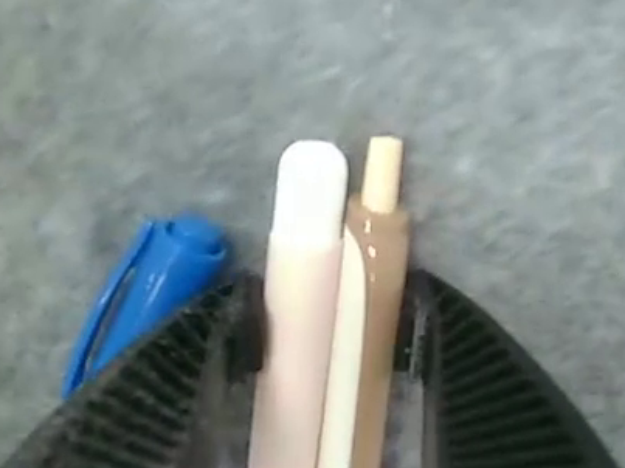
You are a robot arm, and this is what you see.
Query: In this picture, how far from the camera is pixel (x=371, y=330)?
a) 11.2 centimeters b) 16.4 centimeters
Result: a
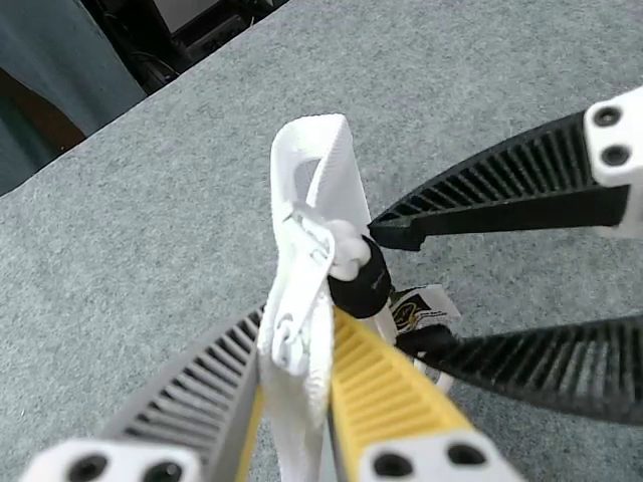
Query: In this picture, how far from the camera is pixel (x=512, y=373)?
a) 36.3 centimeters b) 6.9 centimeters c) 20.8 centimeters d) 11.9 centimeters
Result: d
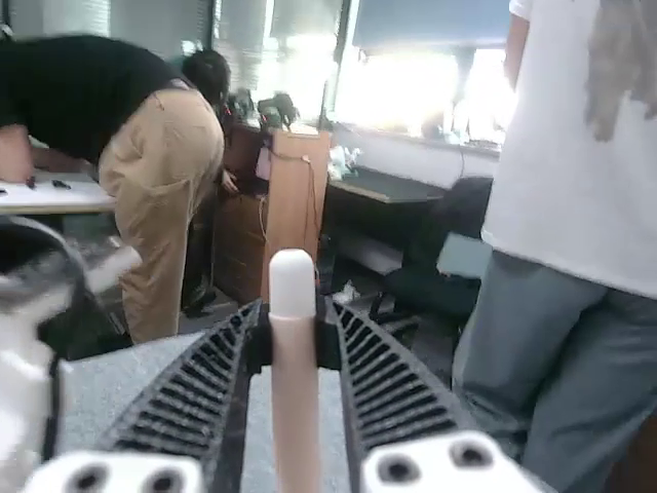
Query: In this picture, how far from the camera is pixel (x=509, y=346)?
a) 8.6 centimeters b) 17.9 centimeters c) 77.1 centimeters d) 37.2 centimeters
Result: c
